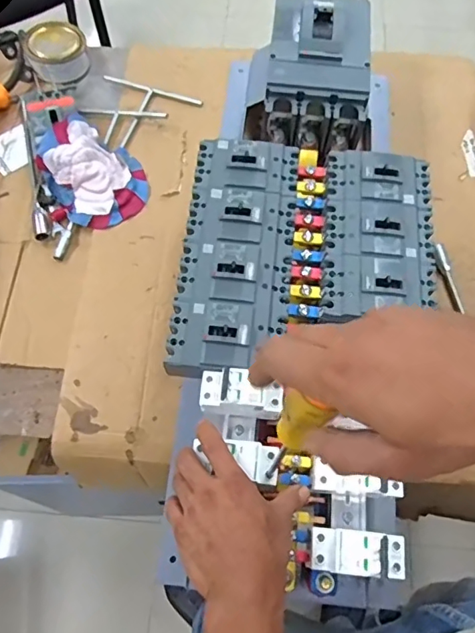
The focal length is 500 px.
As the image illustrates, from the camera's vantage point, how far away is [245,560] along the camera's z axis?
15.37 inches

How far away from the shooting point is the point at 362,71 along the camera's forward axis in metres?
0.688

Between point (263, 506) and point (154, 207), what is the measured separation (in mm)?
512

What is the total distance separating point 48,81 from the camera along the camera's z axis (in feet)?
2.837

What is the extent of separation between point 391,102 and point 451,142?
130 mm

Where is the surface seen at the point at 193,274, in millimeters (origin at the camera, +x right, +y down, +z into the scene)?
(-50, -48, 563)

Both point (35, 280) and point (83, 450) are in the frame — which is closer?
point (83, 450)

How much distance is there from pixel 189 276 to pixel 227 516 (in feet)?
0.858

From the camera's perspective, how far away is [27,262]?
750 mm

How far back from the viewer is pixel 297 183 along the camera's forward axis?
63.7 centimetres

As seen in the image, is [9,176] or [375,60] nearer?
[9,176]

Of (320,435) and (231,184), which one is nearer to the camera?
(320,435)

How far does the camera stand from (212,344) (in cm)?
52.2

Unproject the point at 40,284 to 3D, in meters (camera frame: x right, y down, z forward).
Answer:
(-0.289, -0.047, 0.733)

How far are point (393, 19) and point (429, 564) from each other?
6.699ft

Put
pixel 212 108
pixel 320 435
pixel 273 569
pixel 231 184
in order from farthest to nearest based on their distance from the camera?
1. pixel 212 108
2. pixel 231 184
3. pixel 273 569
4. pixel 320 435

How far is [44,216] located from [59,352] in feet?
0.704

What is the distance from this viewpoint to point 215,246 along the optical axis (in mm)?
570

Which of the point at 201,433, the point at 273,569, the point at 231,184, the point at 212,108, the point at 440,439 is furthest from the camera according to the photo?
the point at 212,108

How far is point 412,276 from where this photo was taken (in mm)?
564

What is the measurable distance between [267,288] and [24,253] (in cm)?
41.2

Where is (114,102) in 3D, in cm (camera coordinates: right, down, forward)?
(-21.7, -37.5, 87.8)

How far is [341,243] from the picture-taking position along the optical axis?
0.584m
